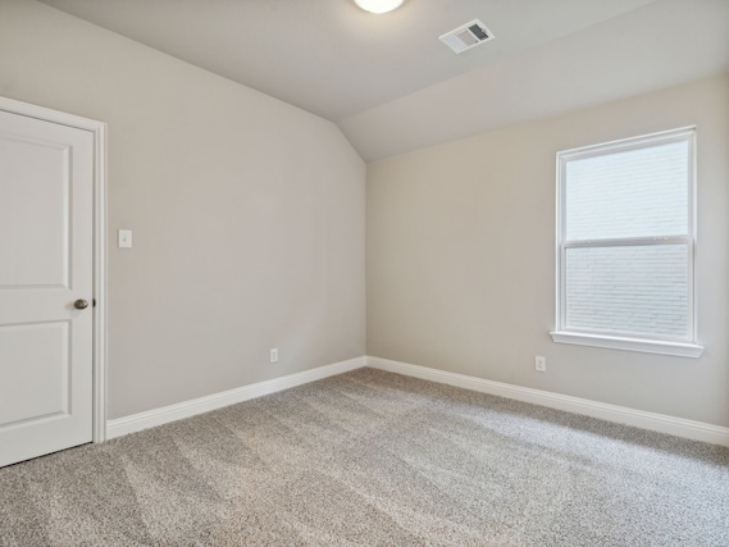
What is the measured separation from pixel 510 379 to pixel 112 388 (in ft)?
10.1

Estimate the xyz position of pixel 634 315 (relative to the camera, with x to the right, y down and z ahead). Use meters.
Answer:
(1.99, 0.31, 2.62)

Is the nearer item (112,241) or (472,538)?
(472,538)

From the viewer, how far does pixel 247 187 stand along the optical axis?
3285 millimetres

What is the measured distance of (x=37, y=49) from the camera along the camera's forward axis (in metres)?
2.29

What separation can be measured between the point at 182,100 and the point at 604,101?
319 cm

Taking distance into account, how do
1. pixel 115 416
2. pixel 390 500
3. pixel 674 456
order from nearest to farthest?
pixel 390 500 < pixel 674 456 < pixel 115 416

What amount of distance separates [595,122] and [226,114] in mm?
2943

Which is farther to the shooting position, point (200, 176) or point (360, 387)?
point (360, 387)

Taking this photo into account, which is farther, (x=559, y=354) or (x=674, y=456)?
(x=559, y=354)

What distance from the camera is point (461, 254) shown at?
355 cm

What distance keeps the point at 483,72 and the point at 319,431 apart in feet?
9.80

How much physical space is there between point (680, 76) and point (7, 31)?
162 inches

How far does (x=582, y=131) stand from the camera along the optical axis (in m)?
2.81

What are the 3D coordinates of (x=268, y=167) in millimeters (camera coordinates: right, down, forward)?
(-874, -975, 3430)

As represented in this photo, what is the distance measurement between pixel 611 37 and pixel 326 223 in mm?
2770

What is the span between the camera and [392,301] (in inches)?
163

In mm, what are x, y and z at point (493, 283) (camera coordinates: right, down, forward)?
(1191, 94, 3336)

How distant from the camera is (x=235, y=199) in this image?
10.5 ft

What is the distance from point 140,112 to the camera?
269 cm

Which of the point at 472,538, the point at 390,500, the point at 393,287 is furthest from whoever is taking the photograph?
the point at 393,287

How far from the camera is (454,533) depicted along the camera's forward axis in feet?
5.14

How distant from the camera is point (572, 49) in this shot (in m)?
2.47
